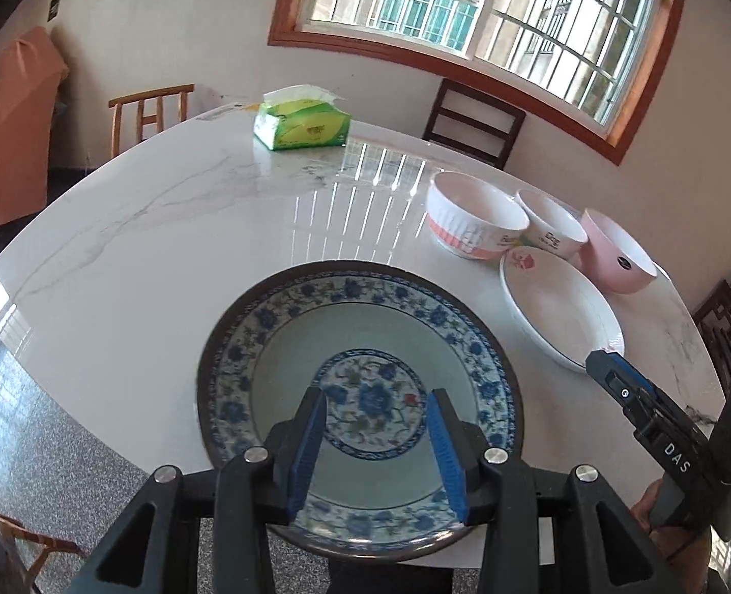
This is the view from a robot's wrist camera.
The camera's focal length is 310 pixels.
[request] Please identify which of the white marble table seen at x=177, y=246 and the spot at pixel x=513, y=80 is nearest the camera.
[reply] the white marble table seen at x=177, y=246
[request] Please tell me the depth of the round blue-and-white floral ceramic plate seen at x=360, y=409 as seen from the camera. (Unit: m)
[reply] about 0.177m
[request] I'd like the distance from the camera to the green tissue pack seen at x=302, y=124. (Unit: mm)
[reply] about 414mm
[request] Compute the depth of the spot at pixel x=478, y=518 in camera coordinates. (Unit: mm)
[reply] about 60mm
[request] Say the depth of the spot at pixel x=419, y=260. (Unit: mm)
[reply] about 306mm
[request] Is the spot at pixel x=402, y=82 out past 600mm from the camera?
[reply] yep
